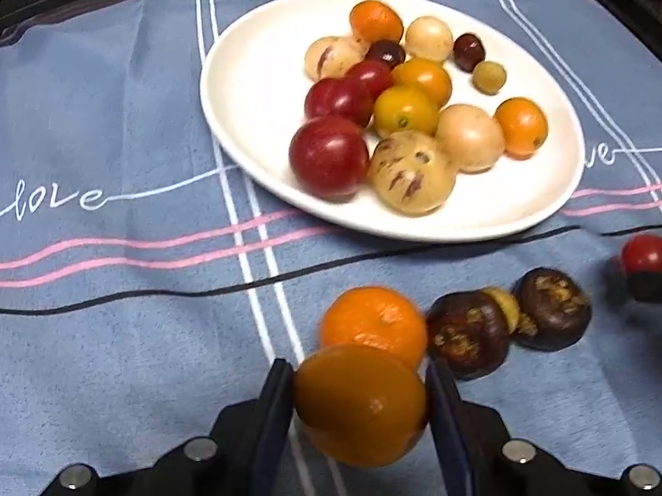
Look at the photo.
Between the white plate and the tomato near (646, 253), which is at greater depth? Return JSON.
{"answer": "white plate"}
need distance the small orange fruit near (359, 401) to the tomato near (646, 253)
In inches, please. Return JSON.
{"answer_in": 6.8}
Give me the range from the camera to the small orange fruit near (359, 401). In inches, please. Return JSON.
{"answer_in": 4.0}
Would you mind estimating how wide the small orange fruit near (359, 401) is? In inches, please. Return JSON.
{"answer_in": 1.4}
